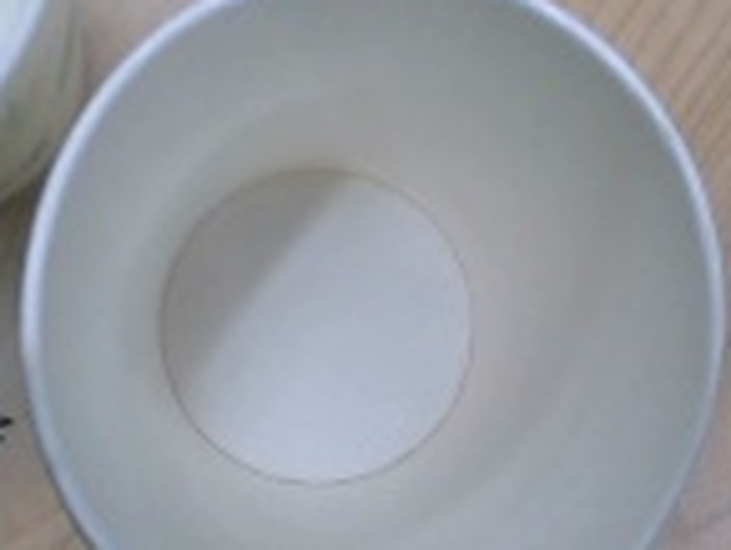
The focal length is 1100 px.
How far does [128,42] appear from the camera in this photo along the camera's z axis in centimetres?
18.8

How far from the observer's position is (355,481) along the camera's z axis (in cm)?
18.1

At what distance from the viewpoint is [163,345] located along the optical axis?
18.4 centimetres

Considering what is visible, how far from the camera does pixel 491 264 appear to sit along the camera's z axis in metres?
0.176

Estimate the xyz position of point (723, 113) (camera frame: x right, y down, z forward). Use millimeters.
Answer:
(62, -27, 199)

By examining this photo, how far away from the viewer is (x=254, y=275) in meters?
0.186

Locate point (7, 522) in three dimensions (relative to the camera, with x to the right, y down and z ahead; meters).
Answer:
(-0.061, 0.042, 0.180)

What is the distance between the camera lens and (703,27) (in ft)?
0.654

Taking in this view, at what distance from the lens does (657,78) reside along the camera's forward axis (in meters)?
0.198

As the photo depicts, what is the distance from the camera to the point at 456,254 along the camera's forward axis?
187 millimetres

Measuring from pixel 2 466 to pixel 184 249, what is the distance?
49 millimetres

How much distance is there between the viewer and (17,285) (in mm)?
183

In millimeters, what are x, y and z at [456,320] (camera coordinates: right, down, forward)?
(15, 8, 188)
